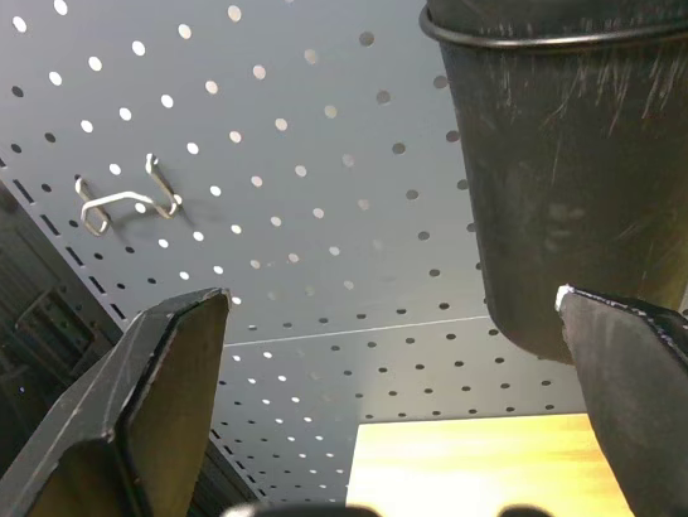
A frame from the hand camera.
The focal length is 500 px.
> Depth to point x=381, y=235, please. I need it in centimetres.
About 27.4 cm.
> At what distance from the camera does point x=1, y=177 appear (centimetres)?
Roughly 29.3 cm from the viewpoint.
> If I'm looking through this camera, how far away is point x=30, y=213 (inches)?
Close to 12.2 in.
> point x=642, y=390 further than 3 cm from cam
Yes.
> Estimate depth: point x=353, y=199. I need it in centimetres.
Somewhere near 26.1 cm.
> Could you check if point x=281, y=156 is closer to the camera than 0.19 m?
No.
